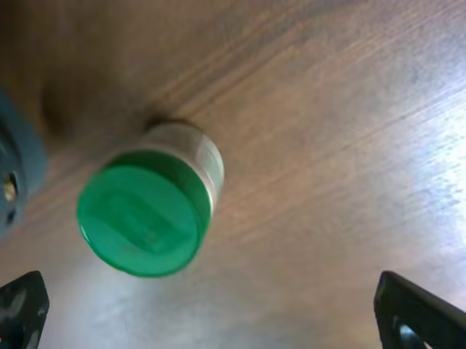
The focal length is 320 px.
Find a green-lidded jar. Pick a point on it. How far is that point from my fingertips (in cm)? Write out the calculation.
Where the fingertips would meet: pixel (213, 289), depth ≈ 9.5 cm
Green-lidded jar: pixel (149, 197), depth ≈ 15.0 cm
Forward = object depth − fingertip depth = 15.0 − 9.5 = 5.5 cm
Right of the fingertips ≈ -3.0 cm
Down from the fingertips ≈ -2.4 cm
Straight-line distance = √(forward² + right² + down²) = √(5.5² + (-3.0)² + (-2.4)²) = 6.7 cm
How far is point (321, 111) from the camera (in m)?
0.202
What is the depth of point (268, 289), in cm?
26.6
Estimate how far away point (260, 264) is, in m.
0.257
